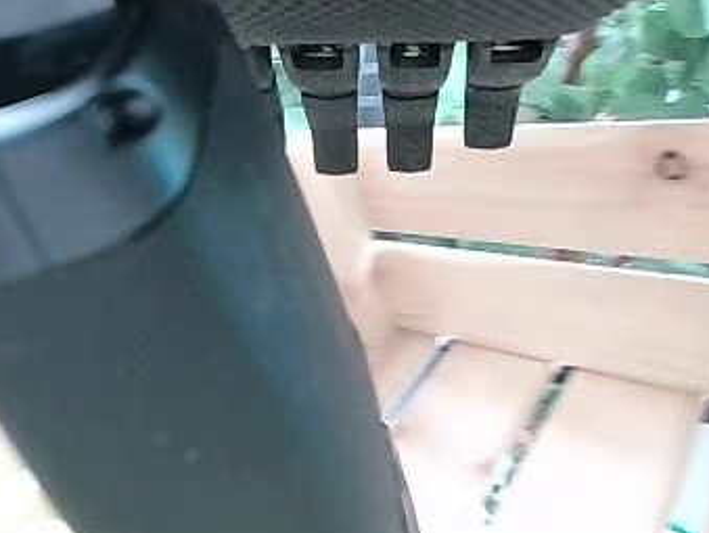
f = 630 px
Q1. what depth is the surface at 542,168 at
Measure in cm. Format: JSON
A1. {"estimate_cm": 32.6}

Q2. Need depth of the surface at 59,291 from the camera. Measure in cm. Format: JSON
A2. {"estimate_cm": 6.2}

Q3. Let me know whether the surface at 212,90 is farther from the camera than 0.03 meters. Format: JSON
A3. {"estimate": true}

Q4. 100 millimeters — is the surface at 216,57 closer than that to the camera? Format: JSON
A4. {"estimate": true}

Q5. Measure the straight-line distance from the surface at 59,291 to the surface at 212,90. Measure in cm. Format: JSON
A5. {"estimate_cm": 2.5}

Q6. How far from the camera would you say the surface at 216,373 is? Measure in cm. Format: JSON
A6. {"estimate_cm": 7.0}

